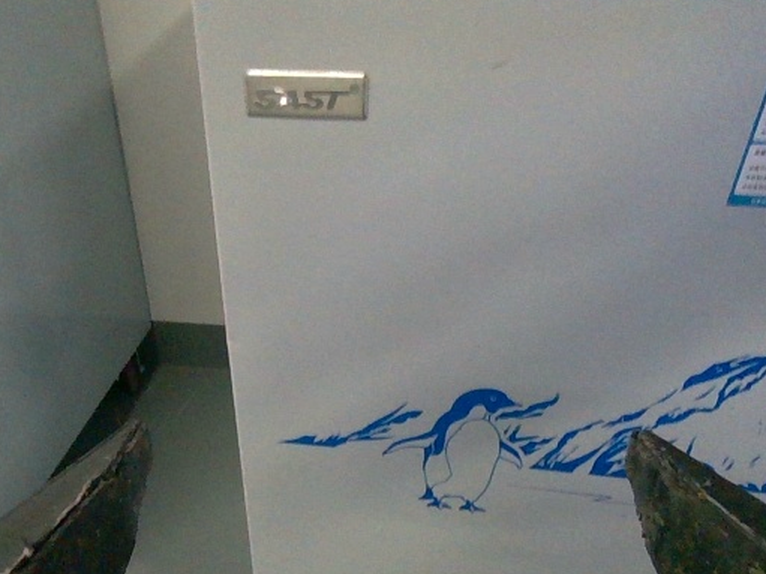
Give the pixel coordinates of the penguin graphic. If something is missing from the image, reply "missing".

(463, 450)

